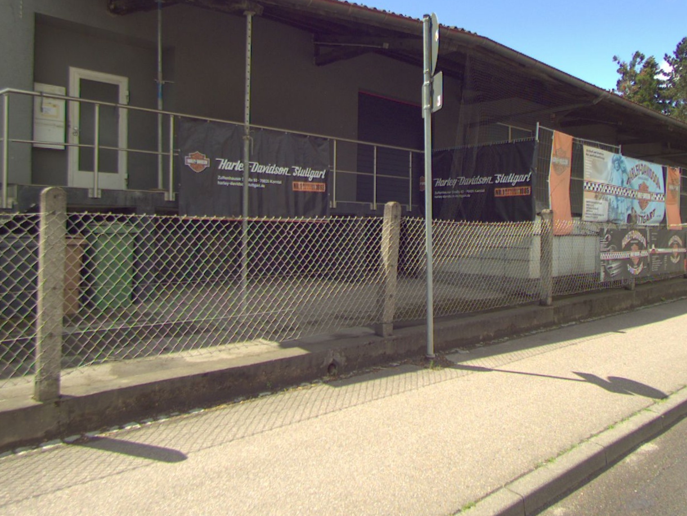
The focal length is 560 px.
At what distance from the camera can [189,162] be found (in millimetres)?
7792

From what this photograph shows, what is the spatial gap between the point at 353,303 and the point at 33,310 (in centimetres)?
402

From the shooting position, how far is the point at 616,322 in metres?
7.86

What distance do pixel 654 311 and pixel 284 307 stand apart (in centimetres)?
589

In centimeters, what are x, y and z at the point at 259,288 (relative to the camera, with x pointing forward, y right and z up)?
(896, -133, -47)

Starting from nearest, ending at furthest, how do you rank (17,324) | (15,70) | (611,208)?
(17,324) < (15,70) < (611,208)

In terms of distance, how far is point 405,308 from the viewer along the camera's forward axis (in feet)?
24.7

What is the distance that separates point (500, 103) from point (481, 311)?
33.1 ft

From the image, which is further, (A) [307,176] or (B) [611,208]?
(B) [611,208]

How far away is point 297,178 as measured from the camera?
905cm

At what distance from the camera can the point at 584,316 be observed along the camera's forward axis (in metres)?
8.11

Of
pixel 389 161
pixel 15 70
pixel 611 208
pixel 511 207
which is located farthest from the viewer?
pixel 389 161

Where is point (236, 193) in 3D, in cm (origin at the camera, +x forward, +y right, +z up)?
(831, -159, 93)

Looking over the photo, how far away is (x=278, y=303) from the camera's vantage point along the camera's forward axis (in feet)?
25.4

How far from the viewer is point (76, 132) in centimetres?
878

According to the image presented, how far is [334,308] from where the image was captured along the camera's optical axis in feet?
24.6

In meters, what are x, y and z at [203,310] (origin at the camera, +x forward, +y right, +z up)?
(7.07, -1.76, -0.63)

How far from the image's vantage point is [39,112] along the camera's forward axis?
8.32 metres

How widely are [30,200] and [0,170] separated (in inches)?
67.1

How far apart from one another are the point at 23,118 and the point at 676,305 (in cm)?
1070

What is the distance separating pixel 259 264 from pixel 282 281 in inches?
32.6

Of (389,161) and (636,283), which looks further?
(389,161)

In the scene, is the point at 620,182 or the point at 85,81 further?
the point at 620,182
